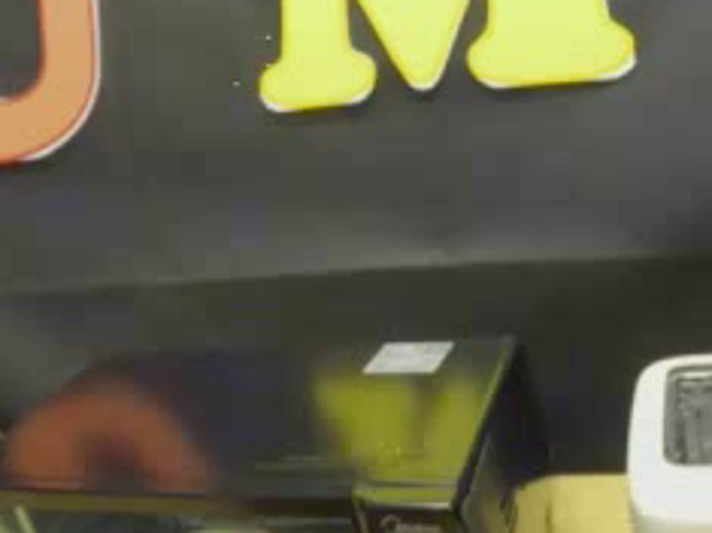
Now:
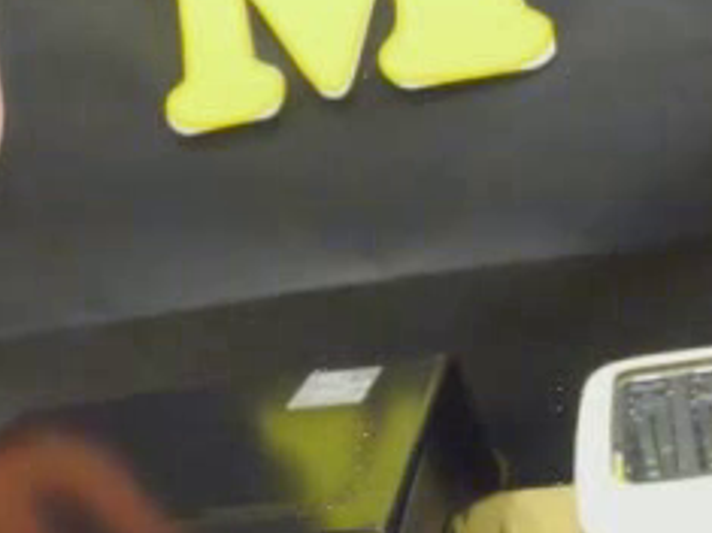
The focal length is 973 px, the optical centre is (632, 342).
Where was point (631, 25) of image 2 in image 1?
[707, 46]
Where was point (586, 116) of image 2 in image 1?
[658, 127]
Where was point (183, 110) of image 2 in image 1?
[275, 88]
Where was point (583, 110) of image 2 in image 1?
[655, 122]
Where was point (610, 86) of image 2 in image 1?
[683, 101]
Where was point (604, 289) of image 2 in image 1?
[656, 292]
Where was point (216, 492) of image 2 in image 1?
[288, 444]
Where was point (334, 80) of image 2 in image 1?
[424, 72]
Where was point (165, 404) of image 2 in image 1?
[233, 364]
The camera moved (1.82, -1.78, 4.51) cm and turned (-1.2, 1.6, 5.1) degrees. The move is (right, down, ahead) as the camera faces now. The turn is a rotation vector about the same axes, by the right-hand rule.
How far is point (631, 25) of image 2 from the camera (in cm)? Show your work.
Same point in image 1: (707, 46)
Lens distortion: too large to triangulate
Estimated depth: about 75.4 cm
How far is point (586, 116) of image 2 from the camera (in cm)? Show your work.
Same point in image 1: (658, 127)
Lens distortion: too large to triangulate
Estimated depth: about 78.0 cm
